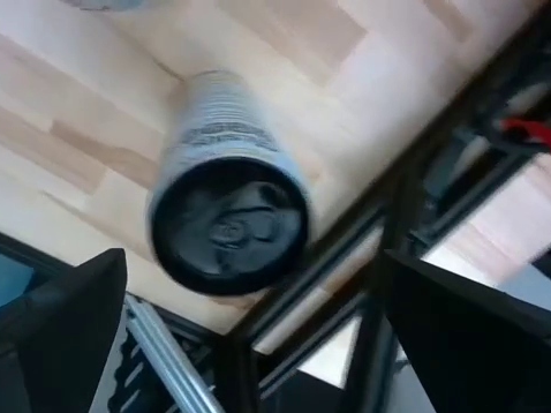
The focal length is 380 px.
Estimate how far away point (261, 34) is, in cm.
24.3
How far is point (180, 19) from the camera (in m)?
0.24
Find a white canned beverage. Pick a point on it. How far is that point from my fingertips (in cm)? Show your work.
Where the fingertips would meet: pixel (261, 267), depth ~ 10.9 cm
White canned beverage: pixel (228, 211), depth ~ 13.3 cm
Forward = object depth - fingertip depth = 13.3 - 10.9 = 2.4 cm
Right of the fingertips ~ -0.9 cm
Down from the fingertips ~ -1.6 cm
Total distance = sqrt(forward**2 + right**2 + down**2) = sqrt(2.4**2 + (-0.9)**2 + (-1.6)**2) = 3.0 cm
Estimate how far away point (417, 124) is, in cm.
27.8
